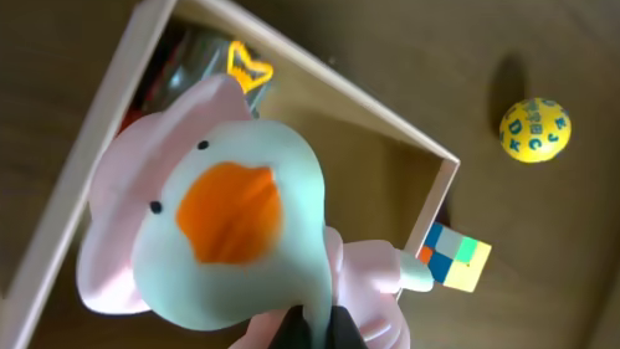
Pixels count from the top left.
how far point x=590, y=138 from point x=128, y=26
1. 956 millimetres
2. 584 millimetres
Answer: 2
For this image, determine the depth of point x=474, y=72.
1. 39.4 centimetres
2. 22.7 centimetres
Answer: 1
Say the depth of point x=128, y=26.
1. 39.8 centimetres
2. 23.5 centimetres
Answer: 2
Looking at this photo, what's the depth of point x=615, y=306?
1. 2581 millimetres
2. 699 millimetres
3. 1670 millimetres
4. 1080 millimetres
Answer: 2
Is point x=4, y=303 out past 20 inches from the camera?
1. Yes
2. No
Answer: 2
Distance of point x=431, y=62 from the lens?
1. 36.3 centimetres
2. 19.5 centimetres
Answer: 1
